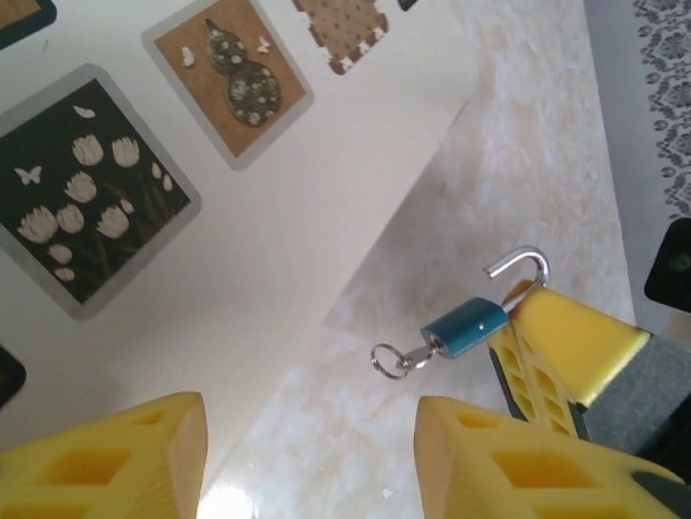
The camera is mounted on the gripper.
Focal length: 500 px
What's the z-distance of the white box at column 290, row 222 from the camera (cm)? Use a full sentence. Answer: From the lens, the white box at column 290, row 222 is about 13.6 centimeters away.
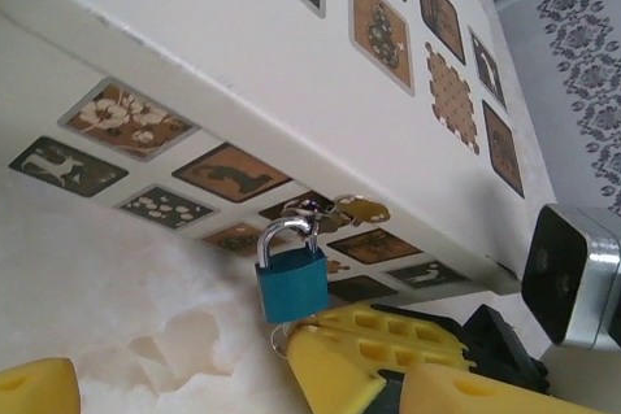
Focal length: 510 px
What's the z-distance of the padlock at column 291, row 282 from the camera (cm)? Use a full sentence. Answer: From the lens, the padlock at column 291, row 282 is about 17.7 centimeters away.
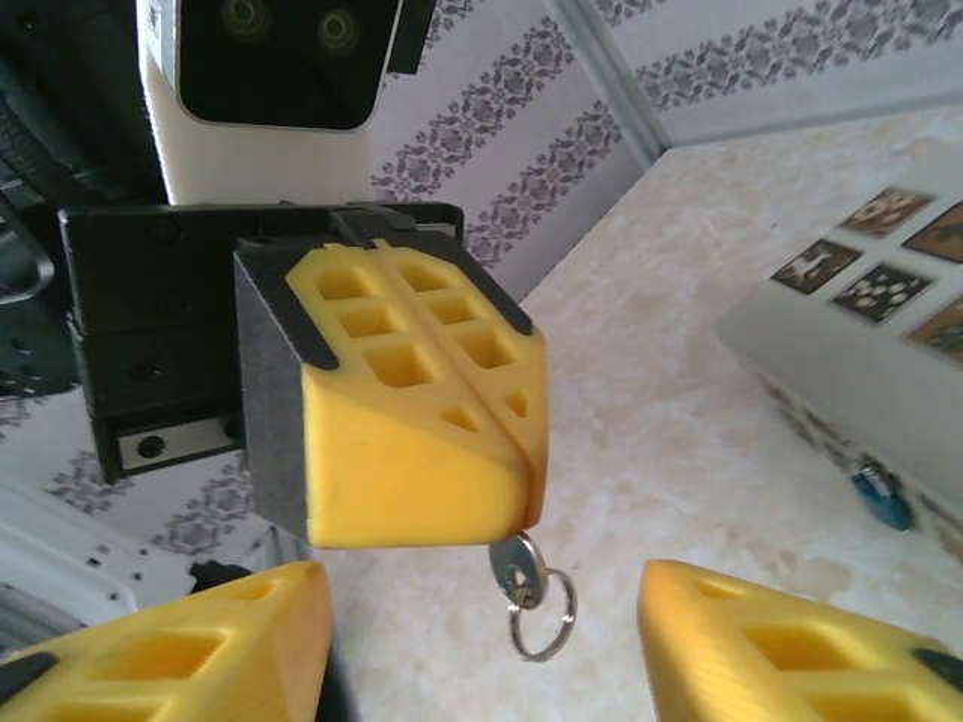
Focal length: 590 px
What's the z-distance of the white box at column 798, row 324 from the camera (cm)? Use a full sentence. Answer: From the lens, the white box at column 798, row 324 is about 32.6 centimeters away.
